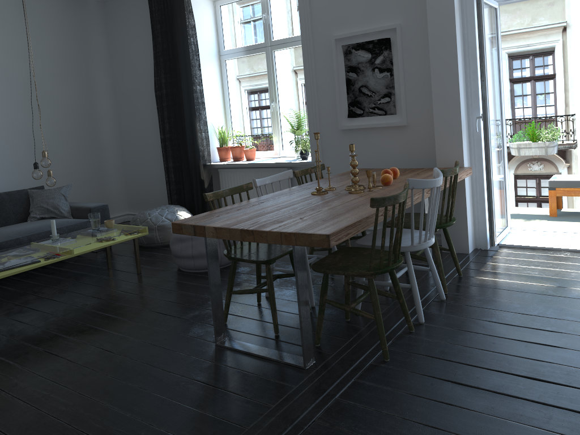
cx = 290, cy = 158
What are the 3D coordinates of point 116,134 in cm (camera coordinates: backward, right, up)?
(-681, -236, 32)

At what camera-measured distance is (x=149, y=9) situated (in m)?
5.96

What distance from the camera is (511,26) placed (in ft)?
37.5

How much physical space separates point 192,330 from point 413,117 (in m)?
2.58

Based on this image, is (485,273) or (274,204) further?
(485,273)

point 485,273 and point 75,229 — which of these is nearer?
point 485,273

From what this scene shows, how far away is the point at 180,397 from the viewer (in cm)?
229

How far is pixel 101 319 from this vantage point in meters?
3.35

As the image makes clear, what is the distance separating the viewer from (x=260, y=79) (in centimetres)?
594

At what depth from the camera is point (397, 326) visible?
283cm

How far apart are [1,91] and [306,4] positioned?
3.55 meters

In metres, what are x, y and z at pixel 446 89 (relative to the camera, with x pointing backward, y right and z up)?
(-4.00, 1.26, 0.55)

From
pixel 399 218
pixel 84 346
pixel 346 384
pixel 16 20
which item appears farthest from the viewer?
pixel 16 20

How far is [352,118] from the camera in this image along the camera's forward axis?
187 inches

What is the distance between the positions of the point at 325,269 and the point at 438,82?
214cm

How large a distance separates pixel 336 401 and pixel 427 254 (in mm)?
1263

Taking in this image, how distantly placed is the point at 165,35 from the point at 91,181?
2151 millimetres

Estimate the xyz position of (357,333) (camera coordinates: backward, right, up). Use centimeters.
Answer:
(-278, 38, -98)

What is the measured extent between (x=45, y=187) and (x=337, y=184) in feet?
13.2

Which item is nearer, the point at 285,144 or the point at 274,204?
the point at 274,204

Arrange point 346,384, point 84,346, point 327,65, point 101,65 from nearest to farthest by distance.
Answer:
1. point 346,384
2. point 84,346
3. point 327,65
4. point 101,65

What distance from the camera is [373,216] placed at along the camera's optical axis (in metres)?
2.52

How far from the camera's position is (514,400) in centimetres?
206
